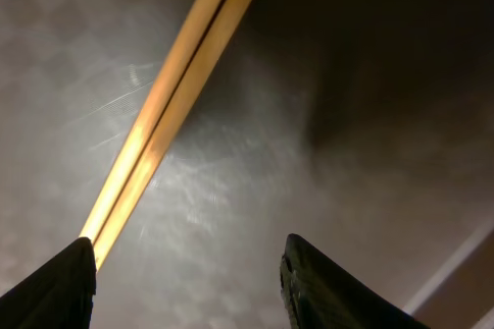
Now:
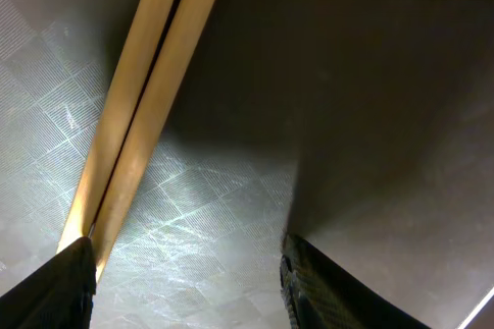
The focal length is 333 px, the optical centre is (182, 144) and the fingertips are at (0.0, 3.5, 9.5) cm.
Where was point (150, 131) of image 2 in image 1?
[191, 92]
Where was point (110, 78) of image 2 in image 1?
[170, 47]
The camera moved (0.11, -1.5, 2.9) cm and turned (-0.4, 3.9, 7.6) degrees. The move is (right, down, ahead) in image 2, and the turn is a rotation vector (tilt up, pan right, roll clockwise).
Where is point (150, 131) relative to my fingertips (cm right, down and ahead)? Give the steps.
In image 1: (191, 92)
Lens distortion: small
Corrected for the turn = (191, 92) rotated by (0.4, -3.9, -7.6) degrees = (161, 90)
Disparity in y = 90 - 131 = -41 px
Pixels from centre = 90 - 144 = -54 px
Depth = (focal length * move down - pixels from centre * move ahead) / disparity = (333 * (-1.5) - (-54) * 2.9) / (-41) = (-499.5 - (-156.6)) / (-41) = -342.9 / (-41) = 8.4 cm
Right of the camera = (x - centre x) * depth / focal length = (150 - 182) * 8.4 / 333 = -0.8 cm
Down from the camera = (y - centre y) * depth / focal length = (131 - 144) * 8.4 / 333 = -0.3 cm
Offset = (right, down, depth) - fingertips = (-0.8, -0.3, 8.4) - (0.0, 3.5, 9.5) = (-0.8, -3.8, -1.1) cm
Is that point where the fingertips would close? no
